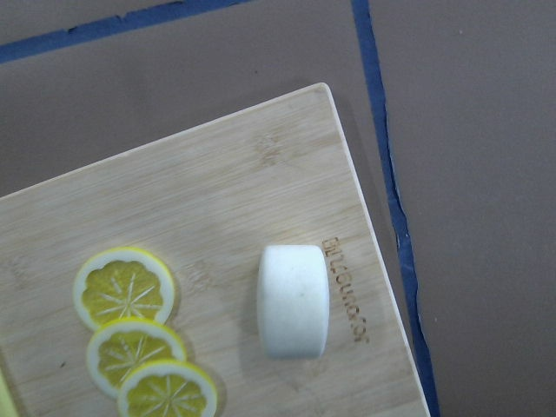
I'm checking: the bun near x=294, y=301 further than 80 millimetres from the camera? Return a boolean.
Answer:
true
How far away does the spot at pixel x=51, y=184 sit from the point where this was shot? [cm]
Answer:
The camera is 23.1 centimetres from the spot at pixel x=51, y=184.
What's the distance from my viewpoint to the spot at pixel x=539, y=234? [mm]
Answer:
Its depth is about 256 millimetres.
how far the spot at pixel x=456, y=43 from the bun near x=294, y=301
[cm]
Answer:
Close to 17.6 centimetres.
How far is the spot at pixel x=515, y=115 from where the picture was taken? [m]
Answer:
Around 0.244 metres.
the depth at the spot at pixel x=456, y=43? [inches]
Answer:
Its depth is about 9.3 inches.
